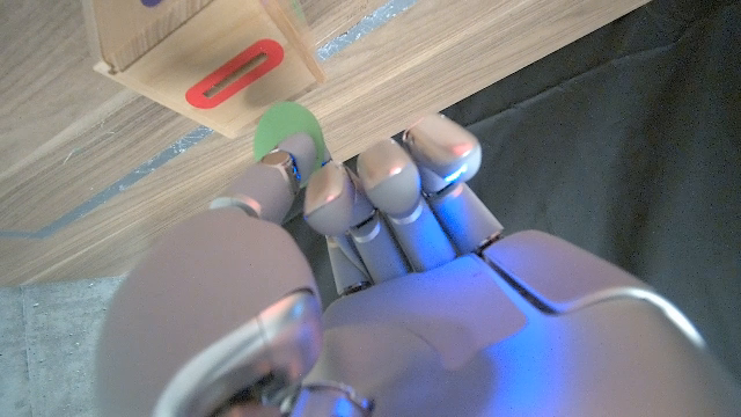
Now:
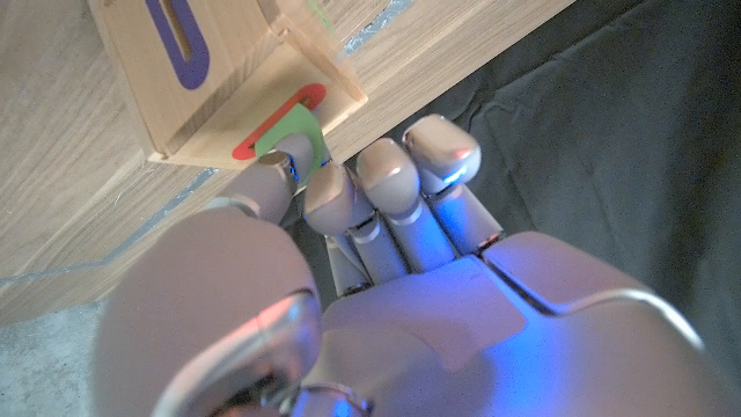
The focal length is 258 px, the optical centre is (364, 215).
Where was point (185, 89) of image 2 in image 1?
[144, 5]
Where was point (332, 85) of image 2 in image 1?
[290, 48]
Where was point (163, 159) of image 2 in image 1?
[111, 73]
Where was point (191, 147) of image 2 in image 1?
[142, 70]
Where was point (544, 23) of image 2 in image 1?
[507, 76]
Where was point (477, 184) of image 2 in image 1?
hidden
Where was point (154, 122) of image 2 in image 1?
[107, 36]
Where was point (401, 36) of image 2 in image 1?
[376, 53]
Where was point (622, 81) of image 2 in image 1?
[570, 133]
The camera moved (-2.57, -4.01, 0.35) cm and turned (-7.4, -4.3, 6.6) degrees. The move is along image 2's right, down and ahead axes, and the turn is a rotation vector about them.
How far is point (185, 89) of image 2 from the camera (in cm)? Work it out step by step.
Same point in image 1: (144, 5)
Lens distortion: small, but non-square pixels can throw off triangulation
Estimated depth ≈ 10.9 cm
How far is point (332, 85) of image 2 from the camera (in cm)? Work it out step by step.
Same point in image 1: (290, 48)
Lens distortion: small, but non-square pixels can throw off triangulation
Estimated depth ≈ 13.8 cm
